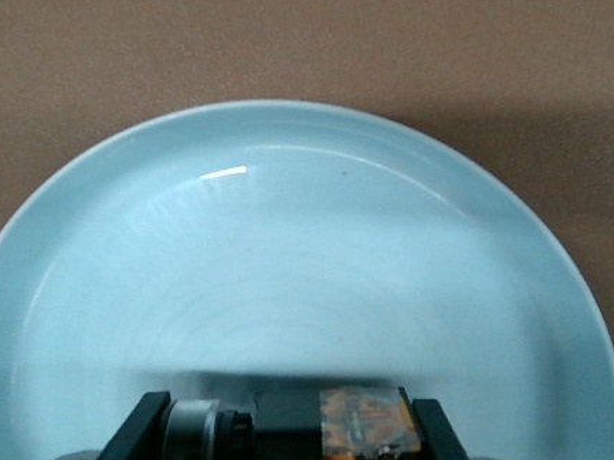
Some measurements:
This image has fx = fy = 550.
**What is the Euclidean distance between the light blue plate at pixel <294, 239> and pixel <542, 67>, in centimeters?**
8.2

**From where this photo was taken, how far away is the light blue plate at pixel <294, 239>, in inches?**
6.0

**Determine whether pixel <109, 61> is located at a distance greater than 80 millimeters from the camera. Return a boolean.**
true

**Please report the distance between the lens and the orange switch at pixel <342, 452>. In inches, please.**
5.0

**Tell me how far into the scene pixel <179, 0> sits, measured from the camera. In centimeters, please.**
15.2

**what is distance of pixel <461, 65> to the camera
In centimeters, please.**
14.7

